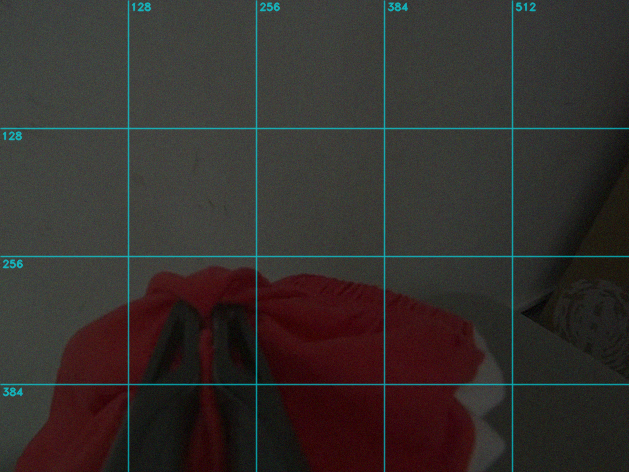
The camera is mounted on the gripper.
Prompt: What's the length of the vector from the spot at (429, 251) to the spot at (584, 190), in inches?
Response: 18.4

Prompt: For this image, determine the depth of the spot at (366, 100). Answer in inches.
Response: 22.0

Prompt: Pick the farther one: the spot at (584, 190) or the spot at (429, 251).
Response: spot at (584, 190)

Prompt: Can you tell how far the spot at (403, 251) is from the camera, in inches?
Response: 30.9

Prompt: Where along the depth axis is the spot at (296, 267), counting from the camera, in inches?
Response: 25.3

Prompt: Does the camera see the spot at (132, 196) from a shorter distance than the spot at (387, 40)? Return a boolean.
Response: True

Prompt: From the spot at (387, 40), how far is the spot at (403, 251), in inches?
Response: 14.0

